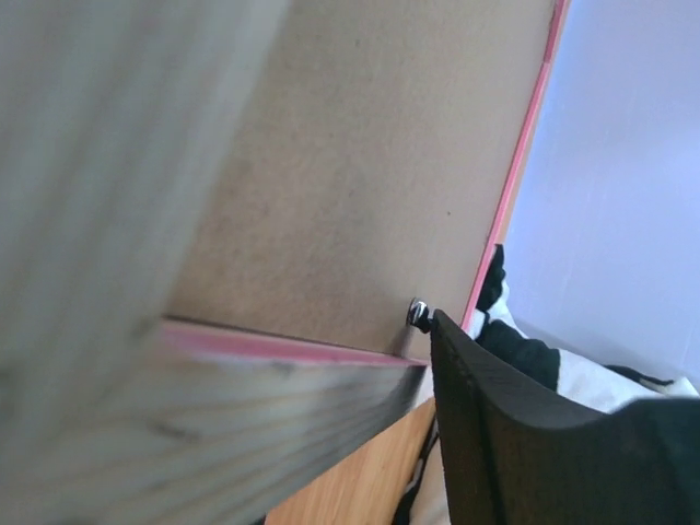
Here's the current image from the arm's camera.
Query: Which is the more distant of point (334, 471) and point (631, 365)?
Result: Point (631, 365).
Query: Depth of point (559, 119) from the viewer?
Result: Roughly 602mm.
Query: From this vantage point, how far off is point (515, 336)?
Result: Roughly 506mm.
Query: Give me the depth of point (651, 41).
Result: Roughly 566mm.
